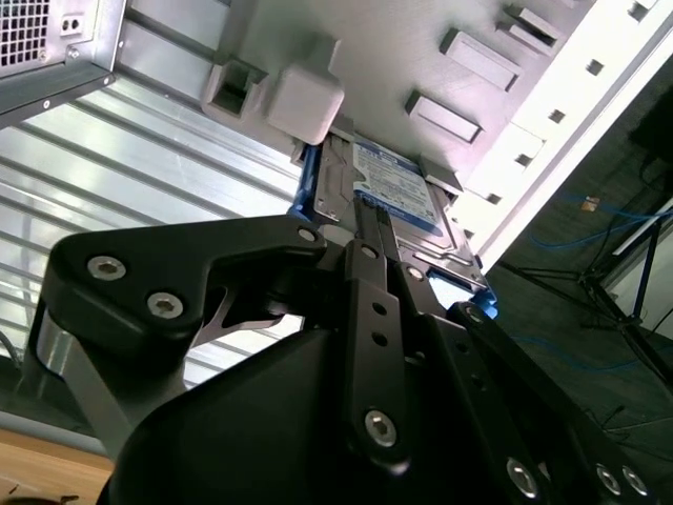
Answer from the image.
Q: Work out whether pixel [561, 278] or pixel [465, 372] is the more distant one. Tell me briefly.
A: Pixel [561, 278].
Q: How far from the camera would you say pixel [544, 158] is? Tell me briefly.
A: Close to 338 mm.
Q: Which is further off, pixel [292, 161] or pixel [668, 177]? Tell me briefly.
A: It's pixel [668, 177].
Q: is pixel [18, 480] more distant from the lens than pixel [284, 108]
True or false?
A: True.
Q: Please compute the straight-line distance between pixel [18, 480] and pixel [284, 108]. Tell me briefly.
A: Best guess: 1033 mm.
